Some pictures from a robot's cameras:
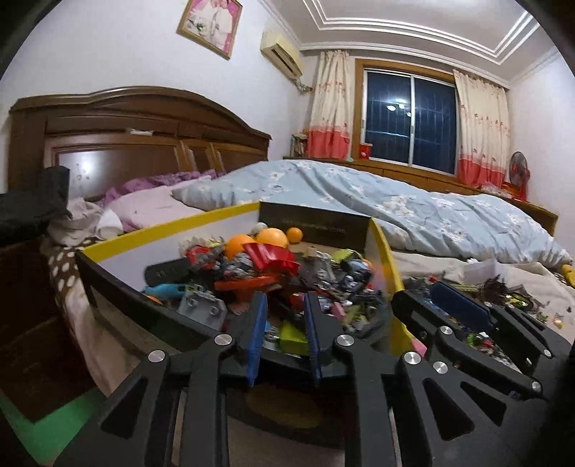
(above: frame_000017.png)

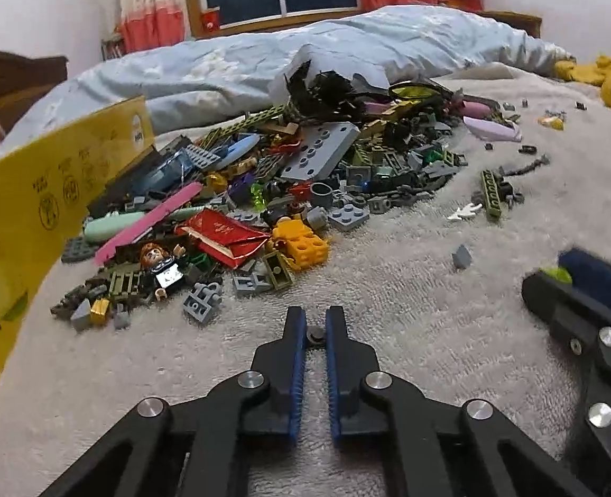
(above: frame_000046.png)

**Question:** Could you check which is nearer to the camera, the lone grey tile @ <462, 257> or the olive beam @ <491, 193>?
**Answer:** The lone grey tile is closer to the camera.

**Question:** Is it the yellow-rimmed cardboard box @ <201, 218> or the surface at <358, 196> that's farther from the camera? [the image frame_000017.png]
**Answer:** The surface at <358, 196> is further away.

